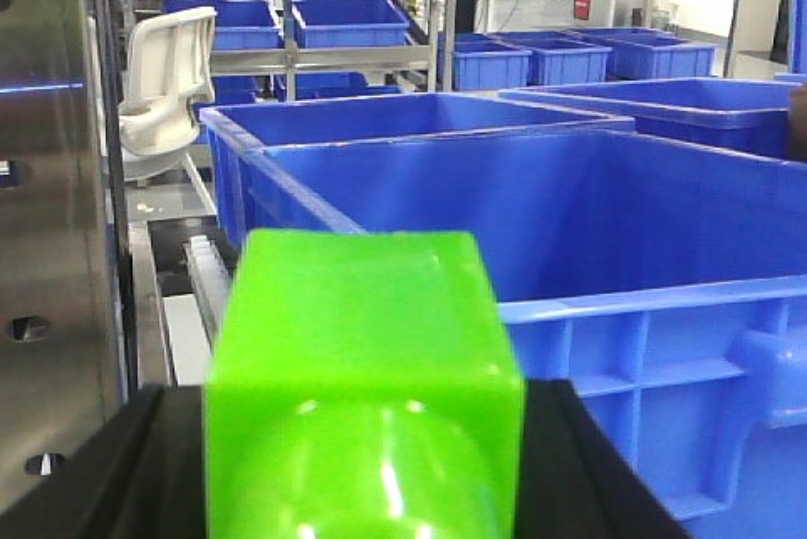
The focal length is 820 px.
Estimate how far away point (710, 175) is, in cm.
60.0
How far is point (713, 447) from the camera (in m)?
0.290
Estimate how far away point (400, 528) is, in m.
0.077
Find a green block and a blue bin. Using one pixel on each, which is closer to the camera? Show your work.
Green block: at (361, 489), depth ≈ 7.9 cm
Blue bin: at (695, 293), depth ≈ 26.9 cm
Compare the depths: 7.9 < 26.9
Closer to the camera: green block
